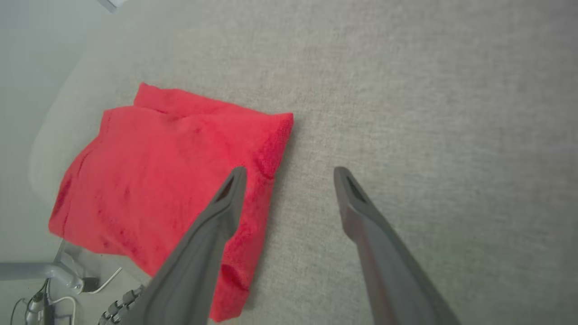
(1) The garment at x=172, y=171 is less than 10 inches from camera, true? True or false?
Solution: true
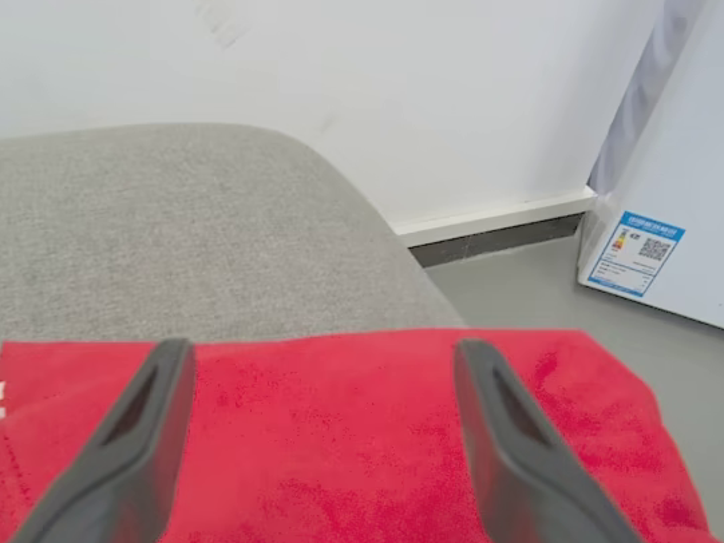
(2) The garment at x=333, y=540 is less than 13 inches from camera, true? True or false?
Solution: true
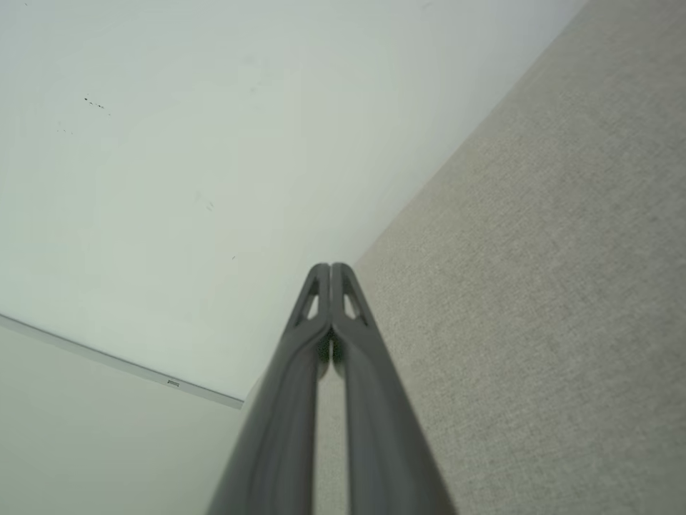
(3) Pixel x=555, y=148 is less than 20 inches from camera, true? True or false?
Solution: true
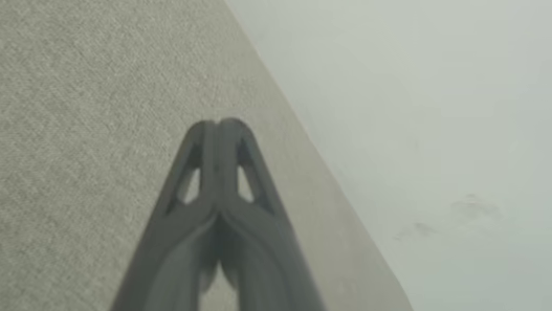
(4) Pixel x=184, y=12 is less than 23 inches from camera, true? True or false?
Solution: true
